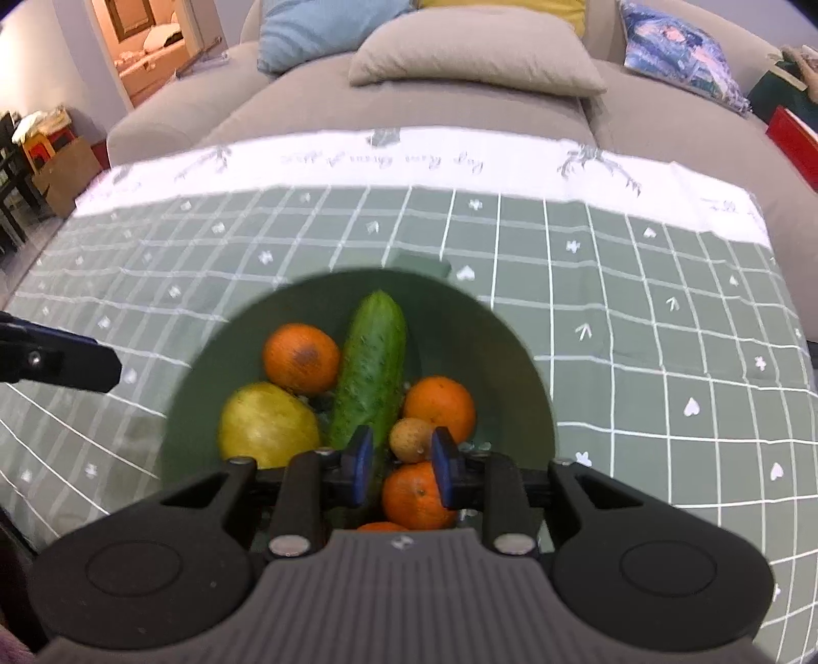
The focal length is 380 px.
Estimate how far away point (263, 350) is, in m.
0.222
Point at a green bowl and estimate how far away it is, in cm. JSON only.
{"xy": [455, 339], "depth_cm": 21.3}
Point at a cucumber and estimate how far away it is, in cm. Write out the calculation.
Location: (370, 377)
Edge pixels: (340, 366), (402, 376)
Size in the image = √((402 - 340)² + (376 - 366)²) = 63 px
True size ≈ 3.4 cm
Distance = focal length · true size / size in the image = 380 · 3.4 / 63 = 20.5 cm
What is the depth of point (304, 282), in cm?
21.6
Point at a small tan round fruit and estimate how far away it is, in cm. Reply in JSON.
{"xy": [410, 436], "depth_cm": 19.2}
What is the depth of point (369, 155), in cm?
44.1
